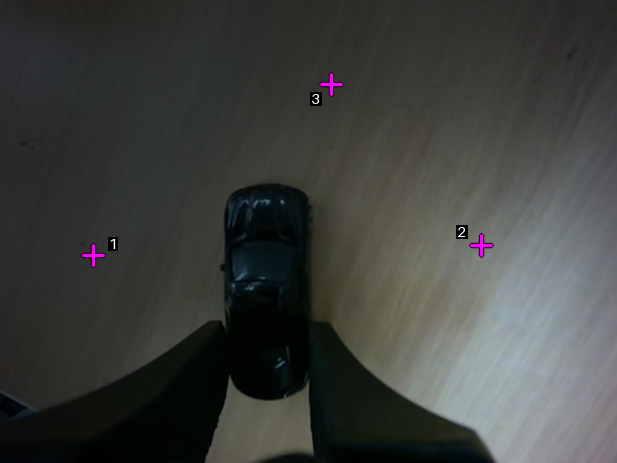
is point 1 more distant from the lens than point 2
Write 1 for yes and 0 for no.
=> 1
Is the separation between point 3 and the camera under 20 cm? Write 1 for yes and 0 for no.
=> 1
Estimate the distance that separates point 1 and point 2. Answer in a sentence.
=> The distance separating point 1 and point 2 is roughly 14.5 cm.
